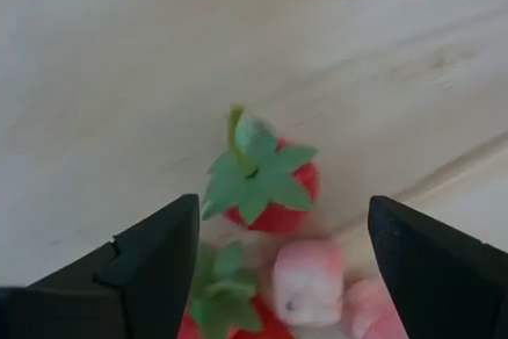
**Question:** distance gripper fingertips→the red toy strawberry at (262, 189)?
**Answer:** 0.010 meters in a straight line.

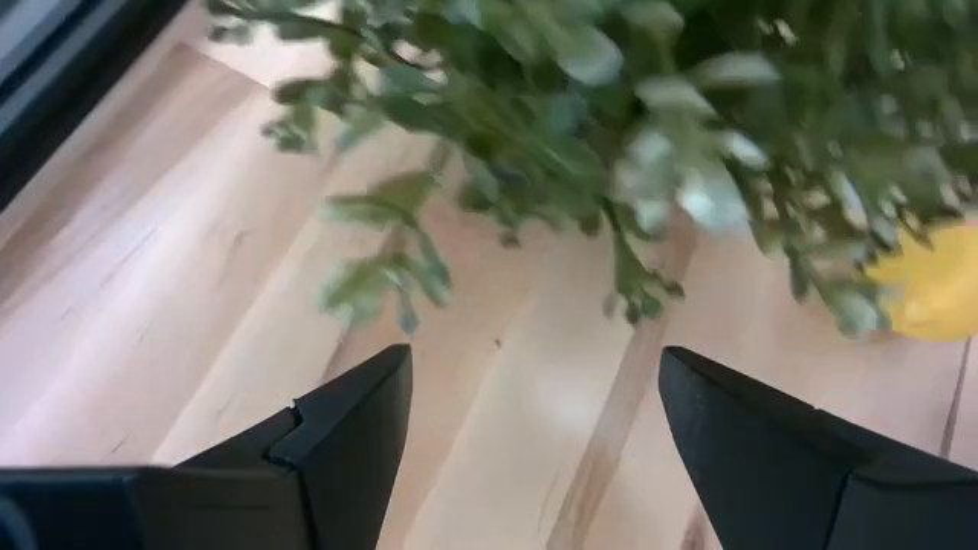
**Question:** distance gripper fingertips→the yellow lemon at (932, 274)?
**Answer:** 0.161 meters in a straight line.

